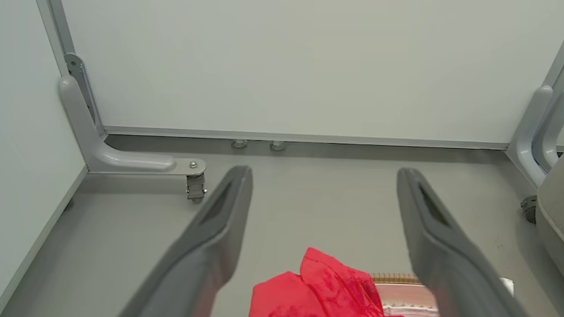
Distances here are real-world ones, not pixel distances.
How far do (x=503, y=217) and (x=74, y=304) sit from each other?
859 millimetres

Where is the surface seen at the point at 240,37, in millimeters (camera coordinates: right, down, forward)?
(-79, -236, 723)

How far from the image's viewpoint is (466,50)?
725 millimetres

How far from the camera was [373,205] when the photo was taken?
0.78 metres

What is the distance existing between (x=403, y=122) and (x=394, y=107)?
0.05 meters

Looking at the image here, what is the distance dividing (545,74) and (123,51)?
0.90 metres

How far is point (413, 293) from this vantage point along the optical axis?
460mm

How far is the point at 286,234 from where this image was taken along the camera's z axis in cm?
70.8

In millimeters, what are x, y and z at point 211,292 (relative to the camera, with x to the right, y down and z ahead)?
(-16, 30, 81)

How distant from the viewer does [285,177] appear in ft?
2.79

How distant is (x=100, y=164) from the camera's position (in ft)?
2.36

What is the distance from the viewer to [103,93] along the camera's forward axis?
0.80m

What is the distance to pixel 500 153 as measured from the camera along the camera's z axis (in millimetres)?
956

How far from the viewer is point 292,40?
2.374 feet

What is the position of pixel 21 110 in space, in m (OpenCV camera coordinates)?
(-0.368, -0.067, 0.534)

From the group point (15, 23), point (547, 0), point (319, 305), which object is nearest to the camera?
point (319, 305)

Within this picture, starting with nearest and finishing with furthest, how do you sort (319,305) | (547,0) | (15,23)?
(319,305), (15,23), (547,0)

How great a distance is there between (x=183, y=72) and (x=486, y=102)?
2.213ft

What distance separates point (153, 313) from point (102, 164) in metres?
0.73

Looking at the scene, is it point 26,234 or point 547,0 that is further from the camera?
point 547,0

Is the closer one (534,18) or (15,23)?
(15,23)

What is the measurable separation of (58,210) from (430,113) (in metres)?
0.77

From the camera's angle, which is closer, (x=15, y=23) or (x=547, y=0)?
(x=15, y=23)
